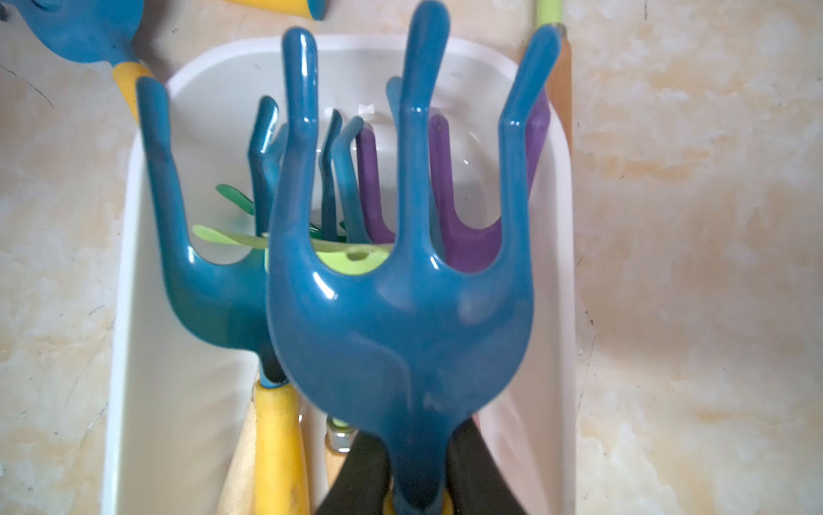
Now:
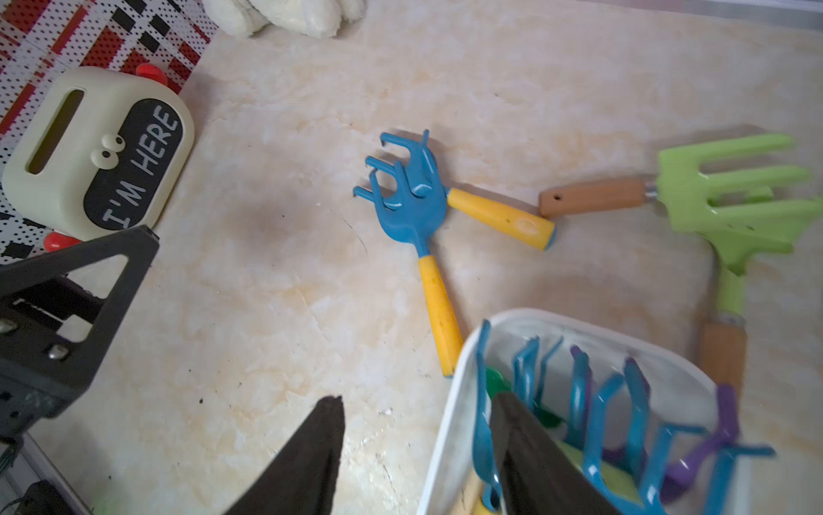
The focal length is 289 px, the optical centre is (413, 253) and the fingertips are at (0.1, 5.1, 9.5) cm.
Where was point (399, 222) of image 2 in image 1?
[69, 29]
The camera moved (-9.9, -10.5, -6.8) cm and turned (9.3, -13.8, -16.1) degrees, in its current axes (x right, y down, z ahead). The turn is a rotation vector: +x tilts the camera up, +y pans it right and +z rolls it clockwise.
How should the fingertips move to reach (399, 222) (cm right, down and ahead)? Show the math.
In image 1: (69, 29)
Lens distortion: small
Without the rotation = (69, 29) rotated by (-9.3, 13.8, 16.1) degrees = (270, 73)
Parallax in y = 73 - 222 = -149 px
Pixels from centre = 73 - 253 = -180 px
Depth = (focal length * move down - pixels from centre * move ahead) / parallax = (289 * (-10.5) - (-180) * (-6.8)) / (-149) = (-3034.5 - 1224) / (-149) = -4258.5 / (-149) = 28.6 cm
Right of the camera: about -1.4 cm
Down from the camera: about -2.8 cm
From the fingertips = (right, down, depth) - fingertips = (-1.4, -2.8, 28.6) - (0.1, 5.1, 9.5) = (-1.5, -7.9, 19.1) cm
If I closed now, would that point be between the fingertips? no
